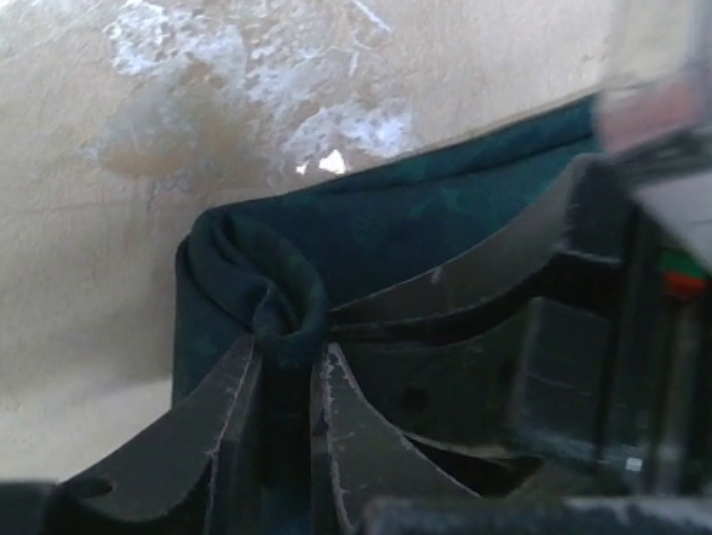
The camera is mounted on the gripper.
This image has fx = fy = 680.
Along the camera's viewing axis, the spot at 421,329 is 14.4 centimetres out.
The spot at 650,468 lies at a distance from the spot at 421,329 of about 5.7 centimetres.
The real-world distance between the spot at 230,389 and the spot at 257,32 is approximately 12.0 centimetres.
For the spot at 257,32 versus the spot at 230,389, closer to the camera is the spot at 230,389.
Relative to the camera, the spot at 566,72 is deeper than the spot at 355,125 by 4.3 centimetres.
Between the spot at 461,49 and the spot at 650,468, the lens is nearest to the spot at 650,468.
